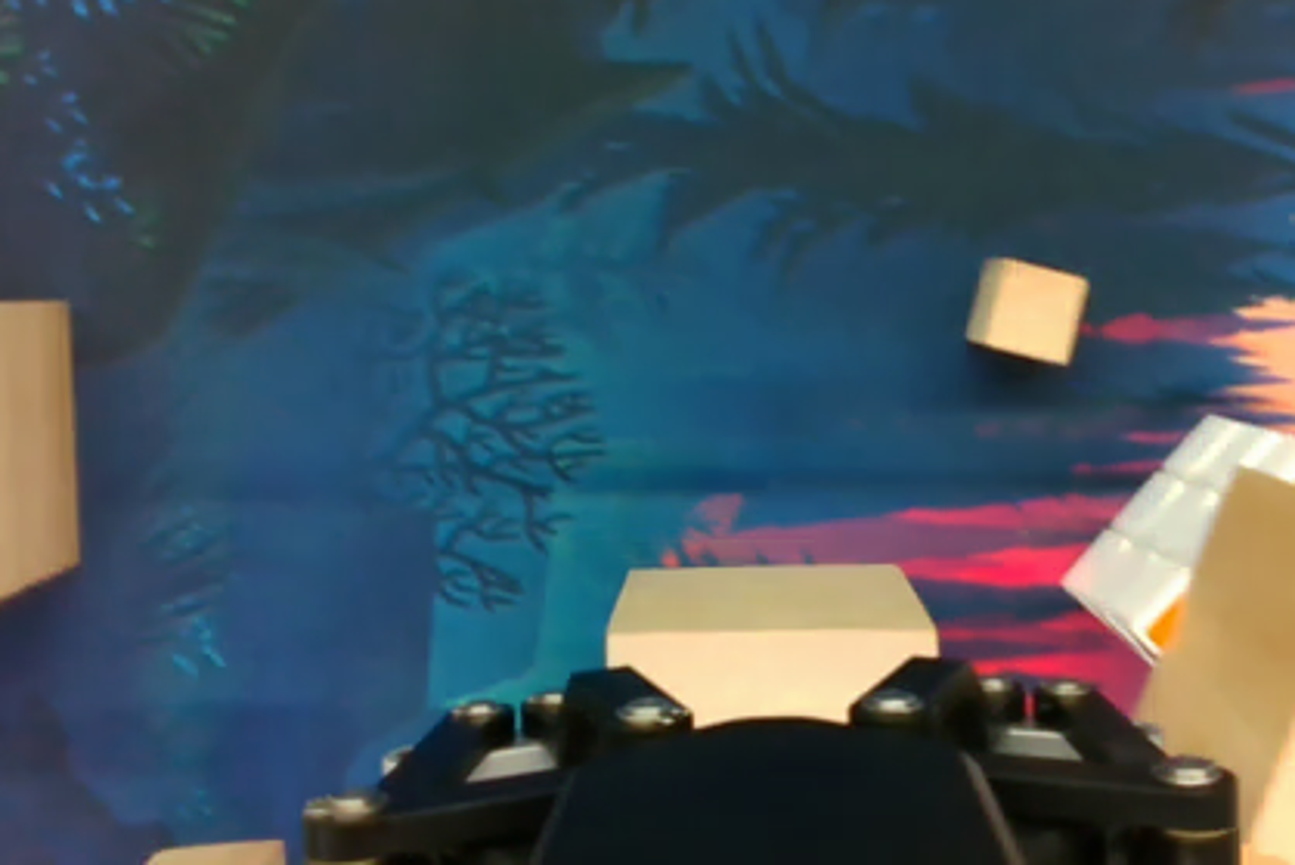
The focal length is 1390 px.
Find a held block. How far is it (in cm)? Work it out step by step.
Location: (769, 637)
Opposite edges: (605, 647), (936, 640)
Size in pixels = √((936 - 605)² + (647 - 640)²) = 331 px
Physical size ≈ 5.9 cm
Depth = focal length × physical size / size in pixels = 1390 × 5.9 / 331 = 24.8 cm
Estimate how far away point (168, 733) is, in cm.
32.8
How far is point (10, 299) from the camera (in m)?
0.32
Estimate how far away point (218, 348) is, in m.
0.33
